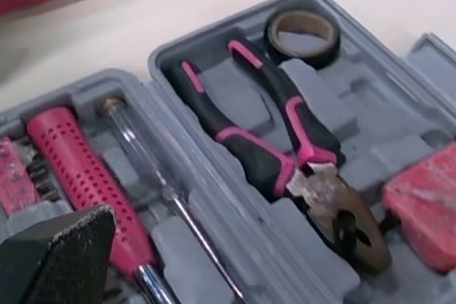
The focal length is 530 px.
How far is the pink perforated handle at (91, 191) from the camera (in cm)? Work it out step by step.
Real span ≈ 2.3 cm
Endpoints: (71, 204), (115, 177)
Span in the image = sqrt((115 - 71)^2 + (204 - 177)^2) = 52 px
Distance from the camera = focal length * real span / span in the image = 530 * 2.3 / 52 = 23.4 cm
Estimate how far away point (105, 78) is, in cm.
27.7
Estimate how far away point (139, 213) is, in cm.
24.5
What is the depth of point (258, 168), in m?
0.25
